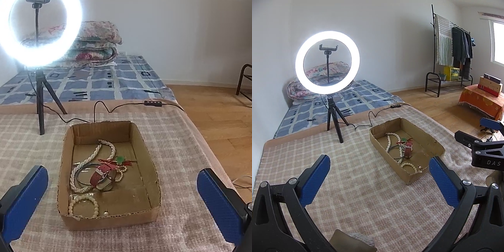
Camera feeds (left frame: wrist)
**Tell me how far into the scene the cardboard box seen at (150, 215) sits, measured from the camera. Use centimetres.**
26.9 centimetres

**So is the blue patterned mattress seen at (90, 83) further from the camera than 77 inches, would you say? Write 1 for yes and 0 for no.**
0

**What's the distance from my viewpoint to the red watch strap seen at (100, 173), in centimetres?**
33.0 centimetres

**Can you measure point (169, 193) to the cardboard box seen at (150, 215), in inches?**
4.1 inches

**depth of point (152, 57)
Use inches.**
67.4 inches

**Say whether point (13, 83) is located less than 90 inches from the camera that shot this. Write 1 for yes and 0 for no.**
1

